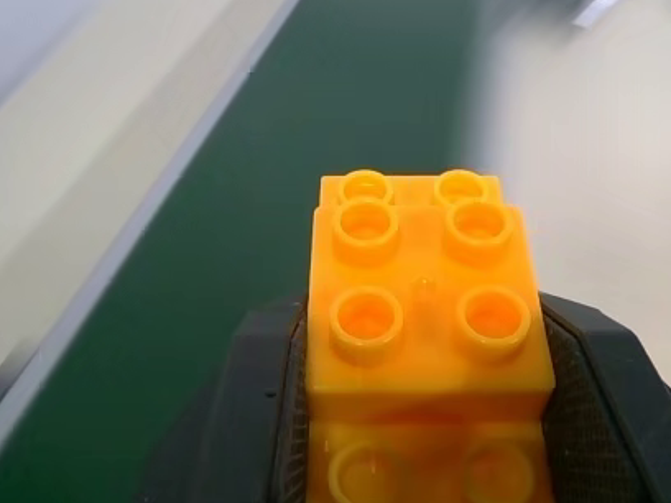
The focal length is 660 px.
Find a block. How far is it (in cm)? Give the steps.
Position in the image: (428, 364)
Edges: (307, 372), (552, 368)
Apparent size = sqrt((552 - 307)^2 + (372 - 368)^2) = 245 px
True size: about 3.0 cm
Depth = focal length * true size / apparent size = 660 * 3.0 / 245 = 8.1 cm
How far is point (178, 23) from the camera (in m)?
0.417
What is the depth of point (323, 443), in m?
0.084
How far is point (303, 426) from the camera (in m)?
0.078
